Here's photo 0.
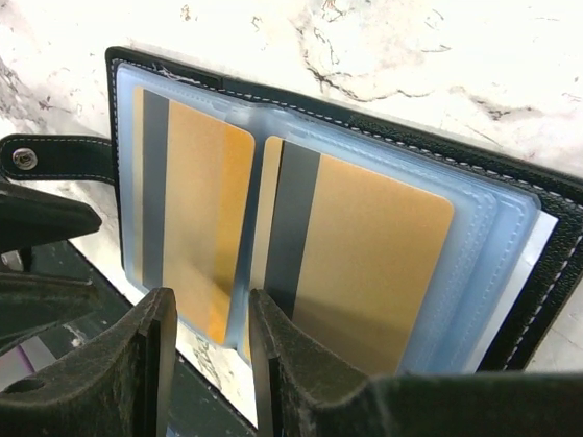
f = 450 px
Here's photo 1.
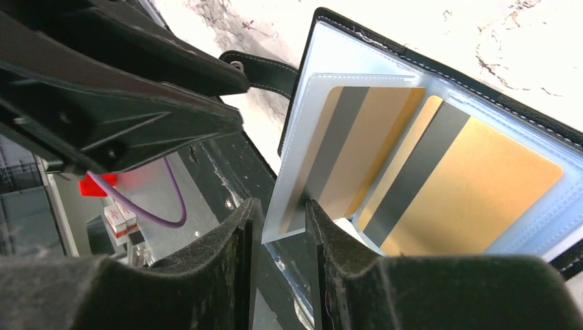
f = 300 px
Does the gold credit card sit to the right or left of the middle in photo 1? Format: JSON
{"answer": "right"}

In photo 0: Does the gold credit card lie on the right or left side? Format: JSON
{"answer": "left"}

